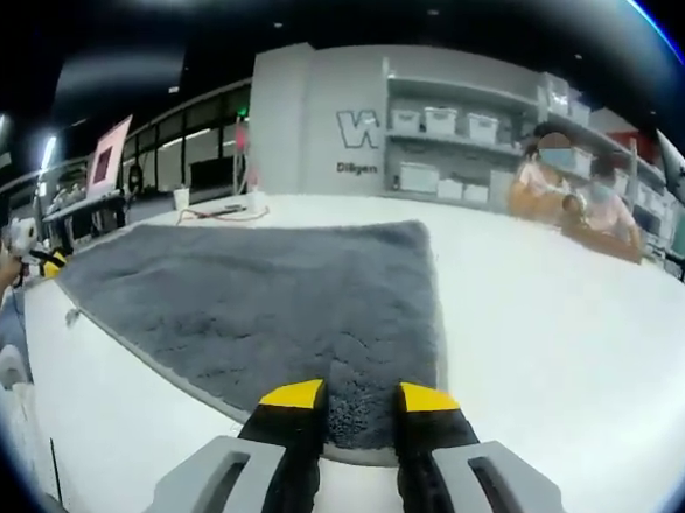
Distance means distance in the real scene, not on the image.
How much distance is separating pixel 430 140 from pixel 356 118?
84.8 centimetres

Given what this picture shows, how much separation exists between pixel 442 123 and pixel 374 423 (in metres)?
2.205

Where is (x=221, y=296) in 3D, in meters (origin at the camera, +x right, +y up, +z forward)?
(-0.106, -0.033, 0.194)

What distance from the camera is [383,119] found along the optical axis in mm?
1876

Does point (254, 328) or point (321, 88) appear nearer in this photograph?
point (254, 328)

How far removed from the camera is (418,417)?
0.073 meters

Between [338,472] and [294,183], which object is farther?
[294,183]

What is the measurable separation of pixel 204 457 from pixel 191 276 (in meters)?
0.223

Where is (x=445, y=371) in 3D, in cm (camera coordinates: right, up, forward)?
(6.0, -6.7, 12.5)

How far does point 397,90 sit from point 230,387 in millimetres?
2671

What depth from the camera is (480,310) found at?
0.622ft

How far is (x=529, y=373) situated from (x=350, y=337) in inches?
4.84

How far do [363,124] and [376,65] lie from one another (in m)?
0.793

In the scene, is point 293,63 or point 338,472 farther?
point 293,63

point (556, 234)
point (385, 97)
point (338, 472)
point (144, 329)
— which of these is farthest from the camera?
point (385, 97)

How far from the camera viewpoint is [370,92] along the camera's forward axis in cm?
234.0

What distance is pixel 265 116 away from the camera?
2.494m

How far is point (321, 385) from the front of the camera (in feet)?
0.331

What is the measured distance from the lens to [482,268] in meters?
0.285

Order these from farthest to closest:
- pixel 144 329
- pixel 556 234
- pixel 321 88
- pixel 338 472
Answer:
1. pixel 321 88
2. pixel 556 234
3. pixel 144 329
4. pixel 338 472

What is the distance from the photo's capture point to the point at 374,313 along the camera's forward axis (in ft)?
0.567

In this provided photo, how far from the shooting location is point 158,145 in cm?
372.7

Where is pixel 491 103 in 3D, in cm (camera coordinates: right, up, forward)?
(147.6, 159.4, 180.6)
